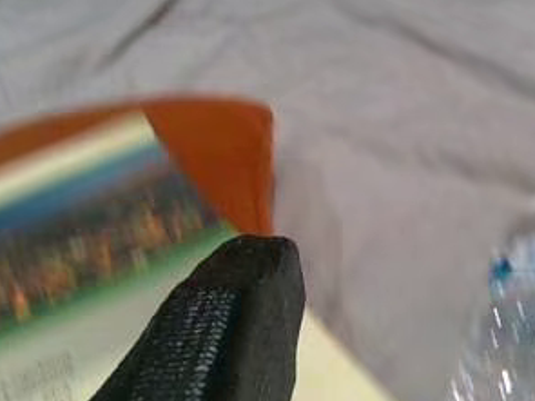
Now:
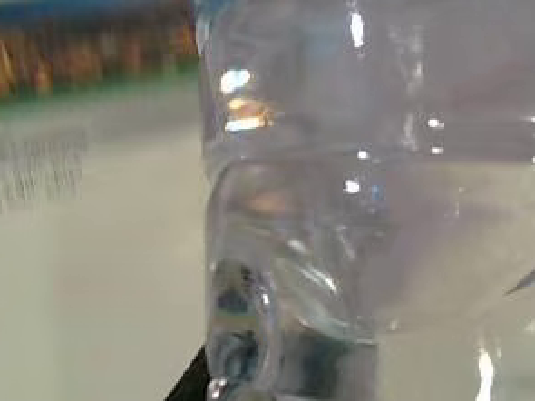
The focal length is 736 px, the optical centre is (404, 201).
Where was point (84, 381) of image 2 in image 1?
out of view
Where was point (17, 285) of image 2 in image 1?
out of view
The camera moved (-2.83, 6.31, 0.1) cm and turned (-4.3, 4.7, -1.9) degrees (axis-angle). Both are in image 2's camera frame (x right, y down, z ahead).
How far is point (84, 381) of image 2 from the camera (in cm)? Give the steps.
In image 1: out of view, so can't triangulate
Estimated depth ≈ 19.3 cm
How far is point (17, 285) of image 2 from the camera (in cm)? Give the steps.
In image 1: out of view, so can't triangulate
Estimated depth ≈ 21.6 cm
